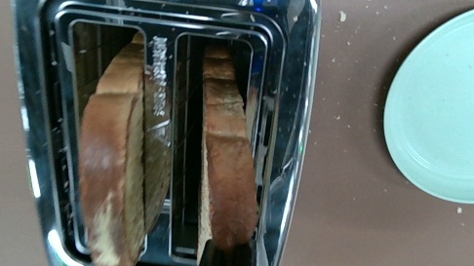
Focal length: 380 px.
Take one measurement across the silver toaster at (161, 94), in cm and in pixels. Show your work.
True span ≈ 15.3 cm
Edges: (22, 107), (313, 81)
Span in pixels = sqrt((313 - 22)^2 + (107 - 81)^2) = 292 px
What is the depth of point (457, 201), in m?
0.384
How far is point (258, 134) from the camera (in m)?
0.198
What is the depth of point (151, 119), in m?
0.193
